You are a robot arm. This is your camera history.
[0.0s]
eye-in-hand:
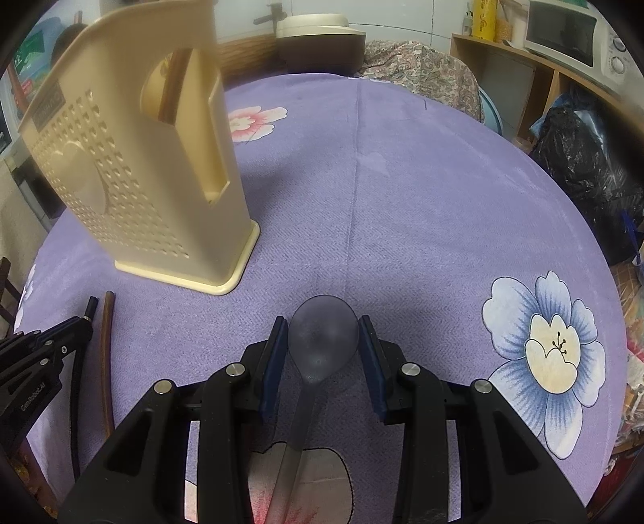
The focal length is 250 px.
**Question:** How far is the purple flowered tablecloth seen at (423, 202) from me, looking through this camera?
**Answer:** 7.3 in

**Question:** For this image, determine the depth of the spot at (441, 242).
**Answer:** 6.3 in

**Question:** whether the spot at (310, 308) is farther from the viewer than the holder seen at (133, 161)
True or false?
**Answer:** true

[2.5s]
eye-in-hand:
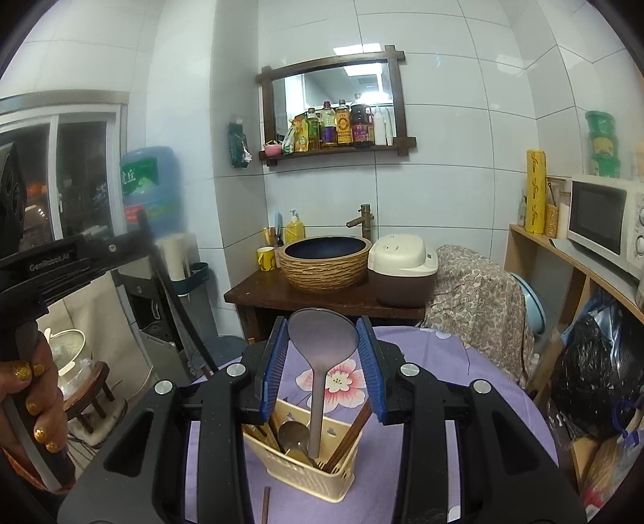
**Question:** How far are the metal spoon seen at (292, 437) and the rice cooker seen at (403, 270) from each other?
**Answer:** 22.9 in

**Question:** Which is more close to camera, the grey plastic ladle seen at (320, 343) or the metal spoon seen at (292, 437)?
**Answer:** the grey plastic ladle

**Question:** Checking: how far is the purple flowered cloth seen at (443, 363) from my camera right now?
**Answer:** 18.9 in

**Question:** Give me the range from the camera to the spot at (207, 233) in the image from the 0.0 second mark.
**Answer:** 4.6 in

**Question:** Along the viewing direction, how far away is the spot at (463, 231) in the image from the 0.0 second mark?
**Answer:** 6.5 in

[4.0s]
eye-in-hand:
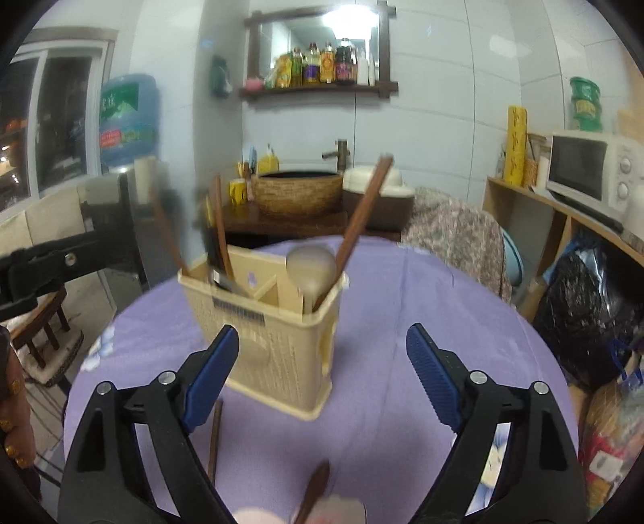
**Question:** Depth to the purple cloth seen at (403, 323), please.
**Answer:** 14.6 in

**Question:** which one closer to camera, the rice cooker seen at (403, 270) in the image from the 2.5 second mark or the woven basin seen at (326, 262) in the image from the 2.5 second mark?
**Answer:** the rice cooker

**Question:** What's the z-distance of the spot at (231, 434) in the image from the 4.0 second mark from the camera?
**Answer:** 8.0 in

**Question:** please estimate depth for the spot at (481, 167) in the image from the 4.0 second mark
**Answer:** 39.0 in

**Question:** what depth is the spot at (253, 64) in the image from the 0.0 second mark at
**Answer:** 21.4 in

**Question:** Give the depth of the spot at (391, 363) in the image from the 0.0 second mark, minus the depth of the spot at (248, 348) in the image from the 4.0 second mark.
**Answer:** -4.5 in

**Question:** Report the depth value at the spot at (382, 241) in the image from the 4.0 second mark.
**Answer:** 24.0 in

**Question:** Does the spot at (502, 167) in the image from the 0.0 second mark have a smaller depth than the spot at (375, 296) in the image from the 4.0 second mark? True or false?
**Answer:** true

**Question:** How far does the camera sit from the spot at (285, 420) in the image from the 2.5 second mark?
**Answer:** 11.3 in

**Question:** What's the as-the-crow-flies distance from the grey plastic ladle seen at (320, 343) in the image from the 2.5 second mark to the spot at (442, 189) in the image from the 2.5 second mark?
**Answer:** 45.0 in

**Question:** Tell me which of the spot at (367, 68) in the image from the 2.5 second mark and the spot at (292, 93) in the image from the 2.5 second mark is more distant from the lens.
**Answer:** the spot at (292, 93) in the image from the 2.5 second mark

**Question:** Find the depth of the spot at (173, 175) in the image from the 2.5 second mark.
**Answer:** 35.0 in

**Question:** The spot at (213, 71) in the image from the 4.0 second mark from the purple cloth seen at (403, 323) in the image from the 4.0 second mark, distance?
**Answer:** 45.6 in

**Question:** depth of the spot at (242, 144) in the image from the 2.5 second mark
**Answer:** 38.4 in

